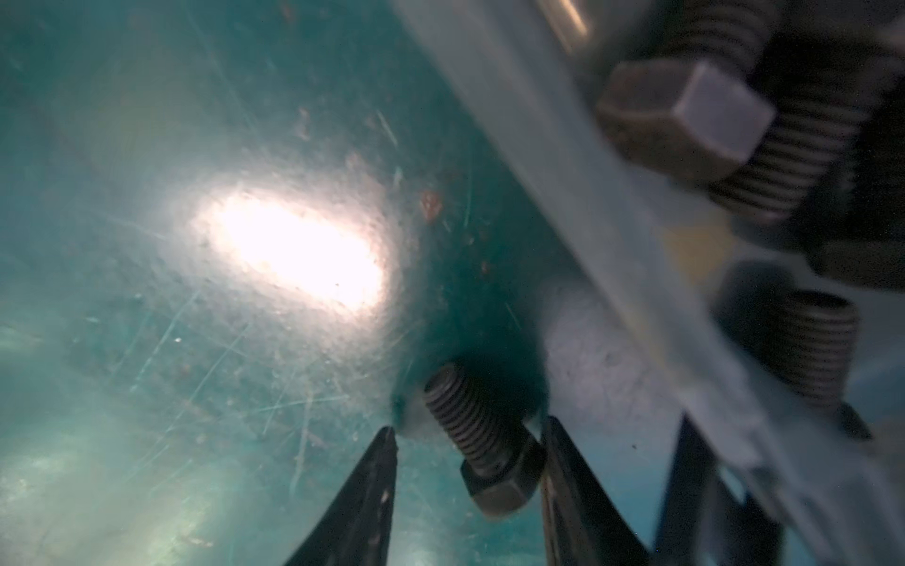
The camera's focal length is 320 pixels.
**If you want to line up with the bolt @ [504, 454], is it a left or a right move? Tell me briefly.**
Right.

